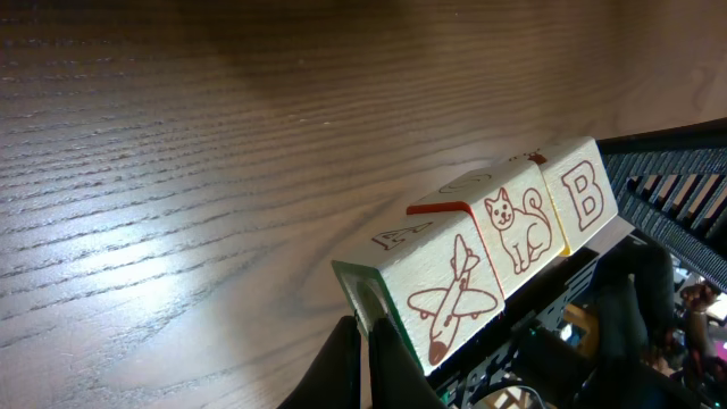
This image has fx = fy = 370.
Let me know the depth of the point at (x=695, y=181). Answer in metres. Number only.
0.115
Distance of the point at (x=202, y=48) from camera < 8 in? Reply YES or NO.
YES
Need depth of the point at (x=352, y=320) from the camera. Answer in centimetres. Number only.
9.0
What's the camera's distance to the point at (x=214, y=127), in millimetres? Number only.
147
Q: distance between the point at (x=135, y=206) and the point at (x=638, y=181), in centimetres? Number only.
18.1
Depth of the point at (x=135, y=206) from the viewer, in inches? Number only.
5.5
